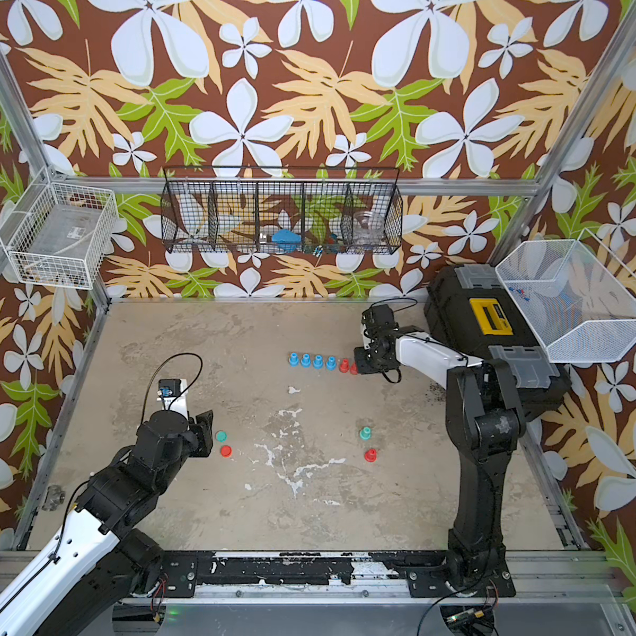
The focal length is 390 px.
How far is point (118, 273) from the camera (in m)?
1.193
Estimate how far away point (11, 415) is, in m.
0.835
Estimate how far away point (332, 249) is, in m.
0.963
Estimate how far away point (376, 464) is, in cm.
90.7
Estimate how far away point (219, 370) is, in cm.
106.9
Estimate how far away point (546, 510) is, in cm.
84.3
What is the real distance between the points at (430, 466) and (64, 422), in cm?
92.4
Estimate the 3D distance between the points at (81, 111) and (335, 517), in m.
1.027
